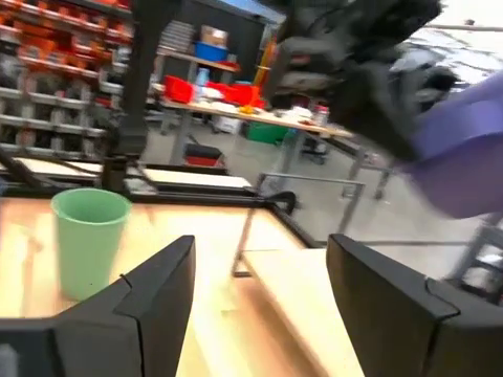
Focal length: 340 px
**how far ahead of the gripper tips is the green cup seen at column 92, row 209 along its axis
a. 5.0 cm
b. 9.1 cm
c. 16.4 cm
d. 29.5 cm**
d

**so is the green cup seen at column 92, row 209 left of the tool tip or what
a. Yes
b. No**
a

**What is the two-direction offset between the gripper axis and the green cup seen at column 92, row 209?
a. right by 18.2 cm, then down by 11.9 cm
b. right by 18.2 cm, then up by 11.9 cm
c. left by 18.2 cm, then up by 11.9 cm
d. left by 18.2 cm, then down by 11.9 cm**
d

